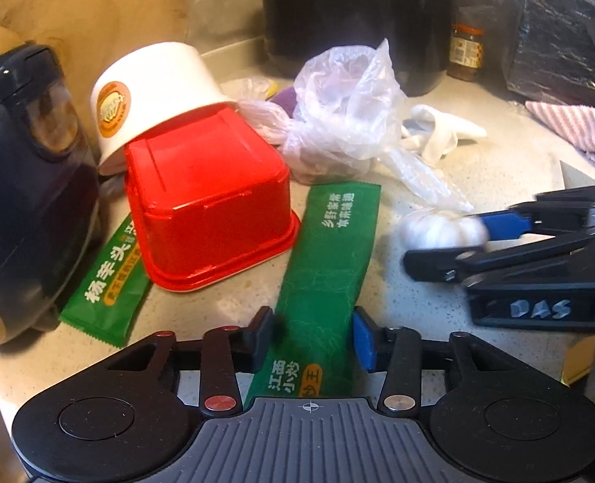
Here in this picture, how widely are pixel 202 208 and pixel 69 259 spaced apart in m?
0.111

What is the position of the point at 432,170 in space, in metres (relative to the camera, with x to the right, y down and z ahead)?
(0.100, -0.053, 0.206)

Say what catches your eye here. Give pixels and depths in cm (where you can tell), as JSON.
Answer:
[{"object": "striped cloth", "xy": [581, 136]}, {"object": "crumpled clear plastic bag", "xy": [349, 107]}, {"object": "upturned red tub", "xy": [203, 209], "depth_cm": 15.8}, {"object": "dark appliance", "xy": [28, 185]}, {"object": "jar", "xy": [465, 53], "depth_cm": 43.3}, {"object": "long green wrapper", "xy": [329, 266], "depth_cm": 18.1}]

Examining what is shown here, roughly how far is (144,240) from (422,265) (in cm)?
17.8

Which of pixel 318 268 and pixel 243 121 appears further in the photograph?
pixel 243 121

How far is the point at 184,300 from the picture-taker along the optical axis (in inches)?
7.42

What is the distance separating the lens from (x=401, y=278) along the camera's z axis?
19.0cm

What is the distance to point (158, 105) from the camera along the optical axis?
0.647 feet

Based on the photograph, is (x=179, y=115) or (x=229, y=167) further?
(x=179, y=115)

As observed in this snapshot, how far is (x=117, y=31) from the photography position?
0.249 metres

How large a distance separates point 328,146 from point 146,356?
18.5cm

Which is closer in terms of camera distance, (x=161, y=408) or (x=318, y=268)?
(x=161, y=408)

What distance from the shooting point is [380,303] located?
0.588ft

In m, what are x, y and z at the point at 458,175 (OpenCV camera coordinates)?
(0.157, -0.065, 0.263)

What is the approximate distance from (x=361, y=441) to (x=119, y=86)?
0.863ft

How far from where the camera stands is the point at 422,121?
0.283 m

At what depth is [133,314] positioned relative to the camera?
0.557 ft

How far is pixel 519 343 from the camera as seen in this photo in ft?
0.485
